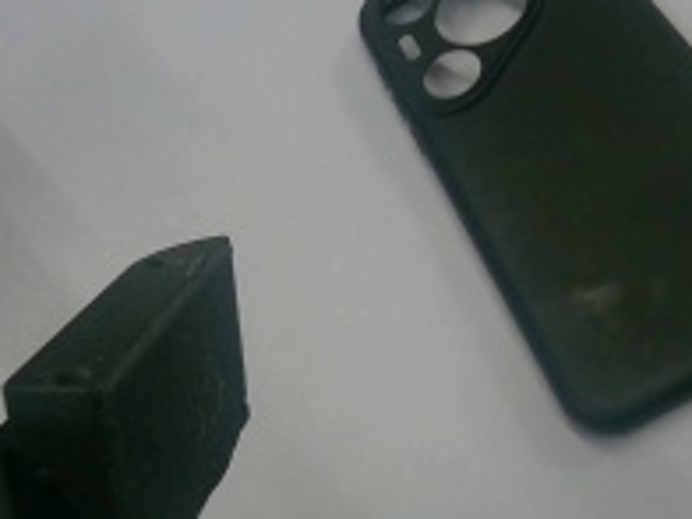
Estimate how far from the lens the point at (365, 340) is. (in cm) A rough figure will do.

21 centimeters

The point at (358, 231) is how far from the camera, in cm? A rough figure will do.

23 centimeters

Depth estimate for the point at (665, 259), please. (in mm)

176 millimeters

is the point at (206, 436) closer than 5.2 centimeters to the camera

no

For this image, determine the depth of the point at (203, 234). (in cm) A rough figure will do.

25 centimeters

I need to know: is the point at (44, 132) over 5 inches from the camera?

yes

